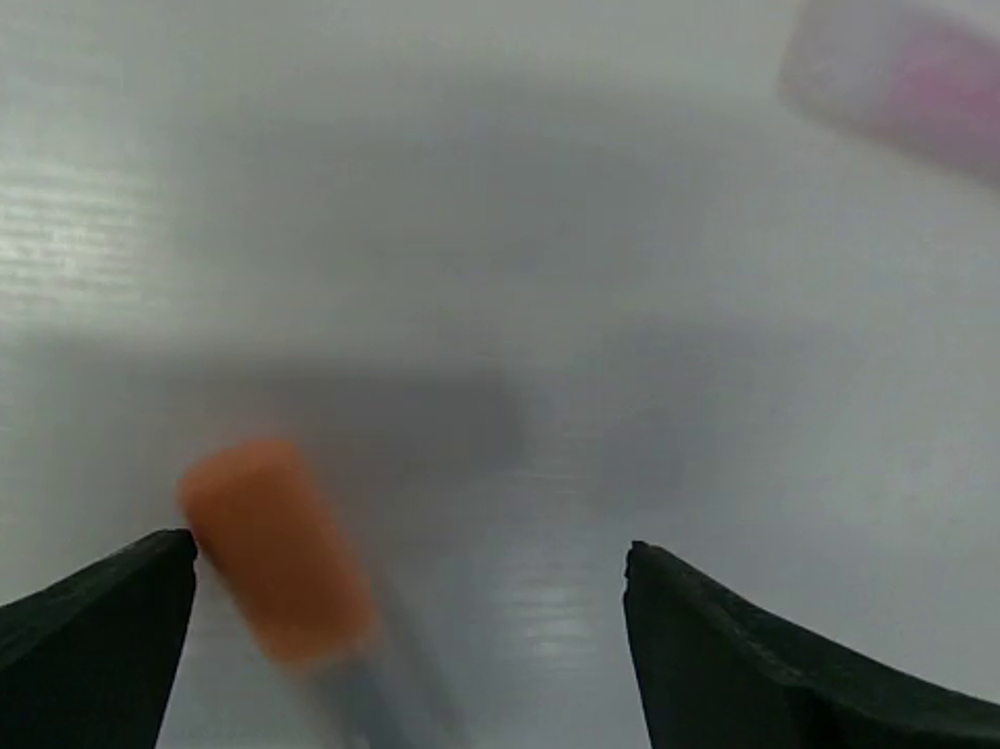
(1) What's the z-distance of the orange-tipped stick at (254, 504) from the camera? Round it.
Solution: Approximately 15cm.
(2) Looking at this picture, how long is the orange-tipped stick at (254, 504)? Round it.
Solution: Approximately 5cm.
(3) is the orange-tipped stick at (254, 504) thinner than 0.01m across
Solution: No.
